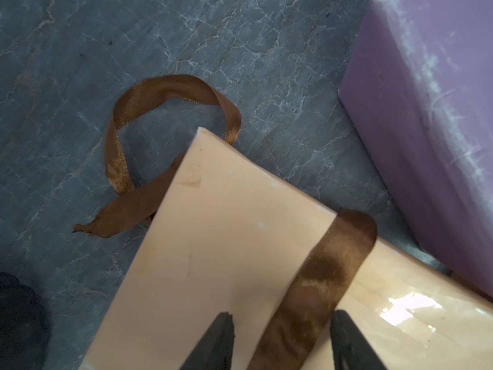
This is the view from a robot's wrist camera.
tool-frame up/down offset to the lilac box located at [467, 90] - up 8.3 centimeters
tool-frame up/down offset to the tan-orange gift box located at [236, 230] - up 3.0 centimeters
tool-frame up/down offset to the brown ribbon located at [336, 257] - up 2.4 centimeters
